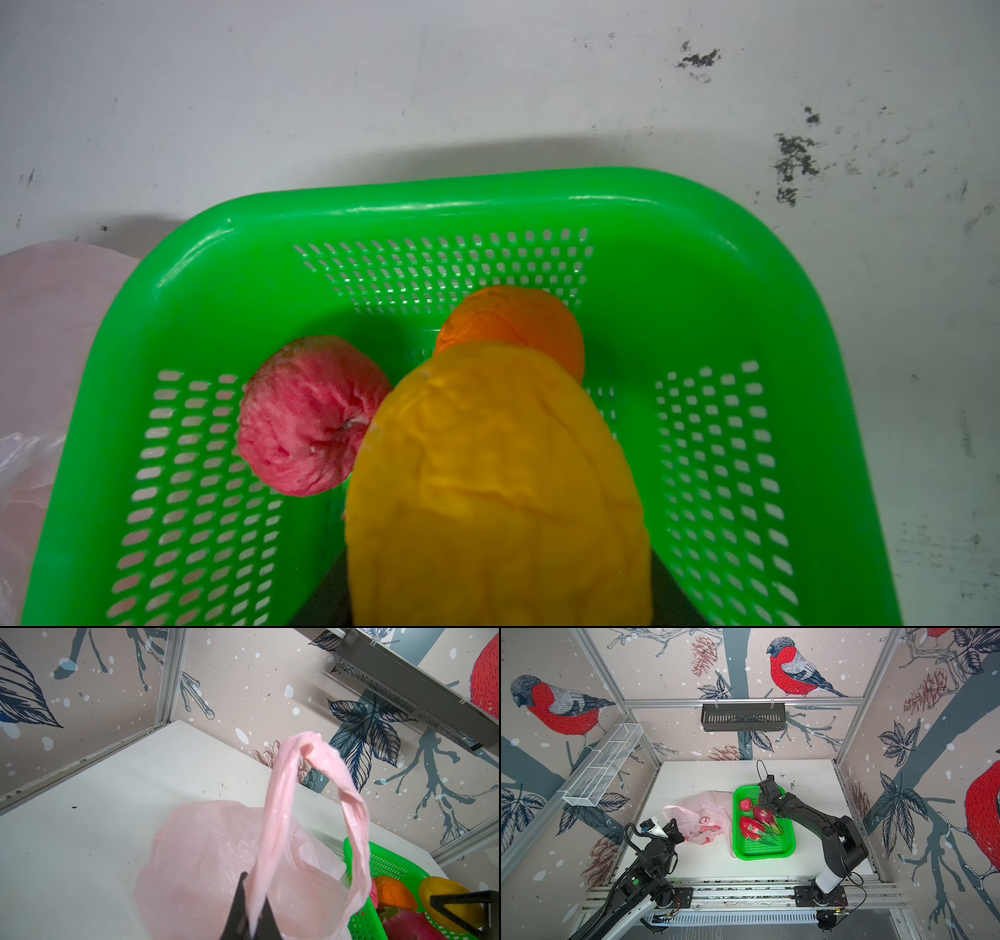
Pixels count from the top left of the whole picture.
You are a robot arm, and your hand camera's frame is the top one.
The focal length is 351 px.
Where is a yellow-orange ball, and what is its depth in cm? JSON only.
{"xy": [492, 477], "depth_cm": 6.2}
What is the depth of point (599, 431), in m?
0.072
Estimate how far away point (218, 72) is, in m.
0.299
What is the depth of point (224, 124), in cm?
28.5
